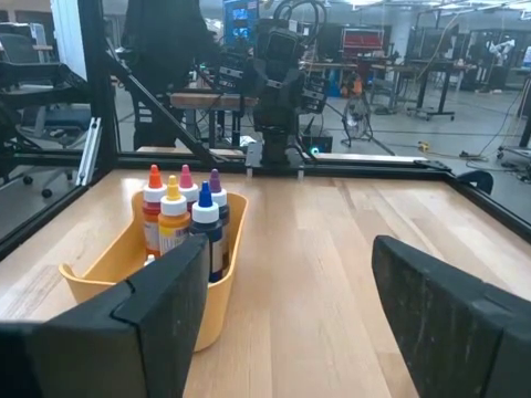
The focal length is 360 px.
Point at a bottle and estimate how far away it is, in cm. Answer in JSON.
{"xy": [205, 226], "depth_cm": 36.3}
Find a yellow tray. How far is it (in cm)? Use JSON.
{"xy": [118, 263], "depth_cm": 38.7}
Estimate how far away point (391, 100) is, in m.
4.46
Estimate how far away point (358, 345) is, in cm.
33.0
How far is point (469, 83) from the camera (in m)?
4.45
